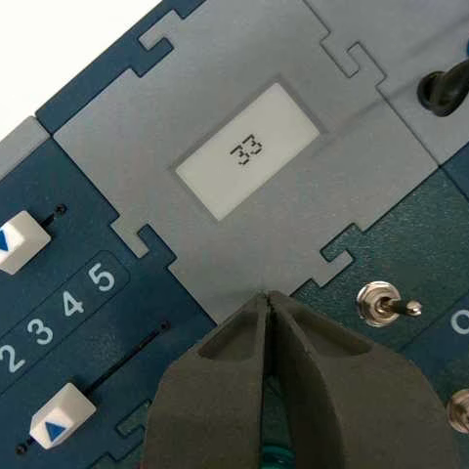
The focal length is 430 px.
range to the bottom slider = 5.6 inches.
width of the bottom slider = 0.5 inches.
